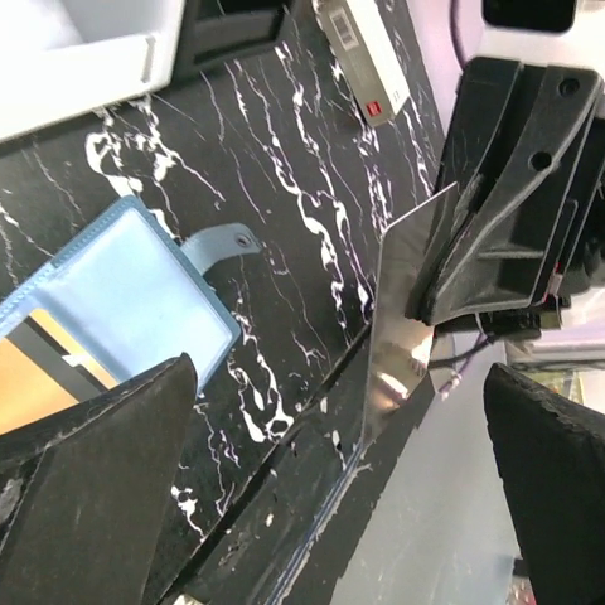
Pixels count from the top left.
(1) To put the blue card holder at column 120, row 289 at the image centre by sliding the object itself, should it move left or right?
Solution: right
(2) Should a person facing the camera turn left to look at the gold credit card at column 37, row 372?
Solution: no
